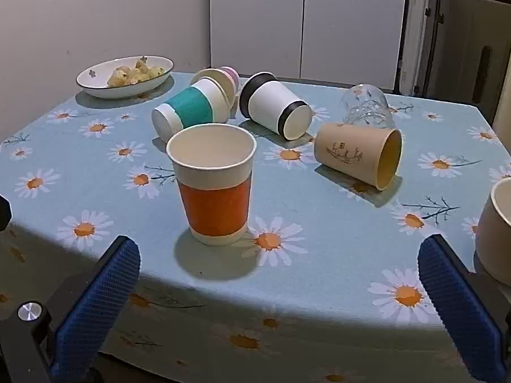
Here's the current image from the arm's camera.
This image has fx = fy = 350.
> Not the length, the width: how wide is the tan cup near (x=364, y=153) (inches)? Number only.
2.2
> What is the maximum extent of the tan cup near (x=364, y=153) (inches)? Number only.
4.1
> Distance of the tan cup near (x=364, y=153) from the lens (inches)? Number only.
14.1
> Please tell me the depth of the teal-banded cup near (x=197, y=104) as seen from the camera. In inches, please. Number only.
17.7
